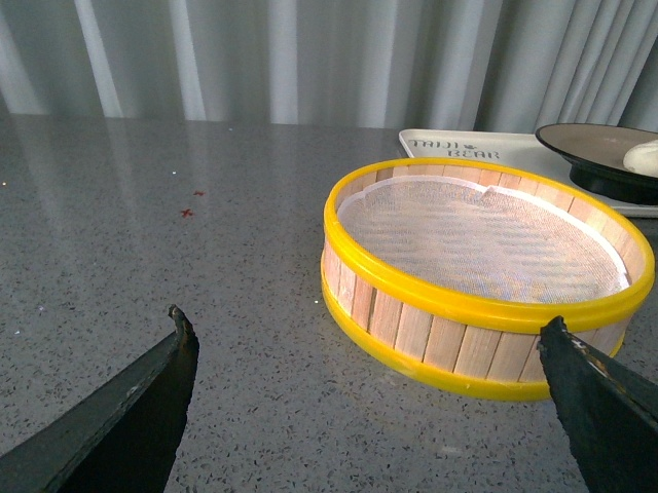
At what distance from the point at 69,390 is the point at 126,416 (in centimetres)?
20.0

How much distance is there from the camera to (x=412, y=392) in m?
0.237

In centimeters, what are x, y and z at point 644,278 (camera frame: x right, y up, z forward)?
(18.4, -1.5, 23.7)

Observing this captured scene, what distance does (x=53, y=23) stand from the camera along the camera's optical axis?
0.643 metres

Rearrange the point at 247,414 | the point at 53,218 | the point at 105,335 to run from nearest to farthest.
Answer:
the point at 247,414 → the point at 105,335 → the point at 53,218

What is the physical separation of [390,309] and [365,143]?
0.473 meters

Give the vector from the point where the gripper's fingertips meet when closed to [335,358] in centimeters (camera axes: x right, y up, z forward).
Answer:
(-0.4, -4.5, 15.5)

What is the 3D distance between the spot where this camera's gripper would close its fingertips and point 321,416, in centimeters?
13.7

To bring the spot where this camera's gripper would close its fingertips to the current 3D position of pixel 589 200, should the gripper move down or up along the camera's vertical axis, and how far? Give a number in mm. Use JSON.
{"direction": "up", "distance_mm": 63}

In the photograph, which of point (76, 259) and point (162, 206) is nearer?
point (76, 259)

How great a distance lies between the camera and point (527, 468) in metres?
0.201

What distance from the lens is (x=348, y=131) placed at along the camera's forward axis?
70.9cm

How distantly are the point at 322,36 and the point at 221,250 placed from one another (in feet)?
1.484

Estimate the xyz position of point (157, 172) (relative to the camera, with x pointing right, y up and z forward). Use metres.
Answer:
(-0.214, 0.101, 0.512)

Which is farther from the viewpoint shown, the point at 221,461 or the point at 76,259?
the point at 76,259

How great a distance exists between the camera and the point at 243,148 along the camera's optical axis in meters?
0.609

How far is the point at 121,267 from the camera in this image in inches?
13.08

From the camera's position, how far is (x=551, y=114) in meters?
0.699

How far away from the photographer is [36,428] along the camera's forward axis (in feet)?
0.682

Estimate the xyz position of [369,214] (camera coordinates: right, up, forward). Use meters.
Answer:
(0.036, 0.034, 0.357)

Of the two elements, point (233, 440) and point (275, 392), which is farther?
point (275, 392)

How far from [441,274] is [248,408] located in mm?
158

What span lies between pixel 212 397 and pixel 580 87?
2.424 feet

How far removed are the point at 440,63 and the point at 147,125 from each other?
500 millimetres

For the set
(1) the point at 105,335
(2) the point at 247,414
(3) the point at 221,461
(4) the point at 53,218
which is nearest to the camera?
(3) the point at 221,461

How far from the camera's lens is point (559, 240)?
13.28 inches

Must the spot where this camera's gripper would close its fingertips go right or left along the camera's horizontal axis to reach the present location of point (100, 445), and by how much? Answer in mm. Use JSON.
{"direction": "left", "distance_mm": 44}
